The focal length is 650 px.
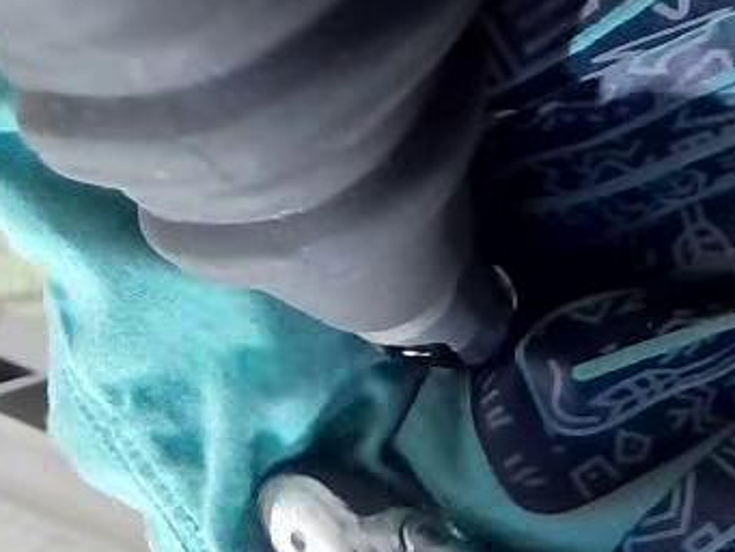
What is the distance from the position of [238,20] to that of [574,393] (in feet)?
0.220

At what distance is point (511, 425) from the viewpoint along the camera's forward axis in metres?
0.097

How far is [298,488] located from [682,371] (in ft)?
0.207

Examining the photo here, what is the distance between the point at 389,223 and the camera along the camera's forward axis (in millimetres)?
70

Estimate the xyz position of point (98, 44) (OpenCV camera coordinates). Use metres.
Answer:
(-0.020, -0.017, 0.053)

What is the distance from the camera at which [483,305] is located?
9.5 centimetres

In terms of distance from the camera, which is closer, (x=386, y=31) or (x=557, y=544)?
(x=386, y=31)

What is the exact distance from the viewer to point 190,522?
0.378 ft

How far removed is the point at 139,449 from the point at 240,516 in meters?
0.021

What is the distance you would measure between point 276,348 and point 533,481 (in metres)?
0.045

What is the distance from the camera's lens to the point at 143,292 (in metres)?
0.102

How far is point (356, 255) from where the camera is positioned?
7.2cm

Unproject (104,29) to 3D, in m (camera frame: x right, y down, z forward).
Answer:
(-0.019, -0.018, 0.051)

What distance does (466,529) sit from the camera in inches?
3.93

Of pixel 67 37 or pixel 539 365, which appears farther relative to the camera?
pixel 539 365

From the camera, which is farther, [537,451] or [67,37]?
[537,451]

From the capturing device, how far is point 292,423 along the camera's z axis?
10.8 cm

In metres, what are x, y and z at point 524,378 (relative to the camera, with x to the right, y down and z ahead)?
(0.024, 0.016, 0.096)

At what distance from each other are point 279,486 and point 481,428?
0.119 feet

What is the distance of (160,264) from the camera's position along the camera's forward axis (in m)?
0.102

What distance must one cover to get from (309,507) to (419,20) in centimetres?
7.8
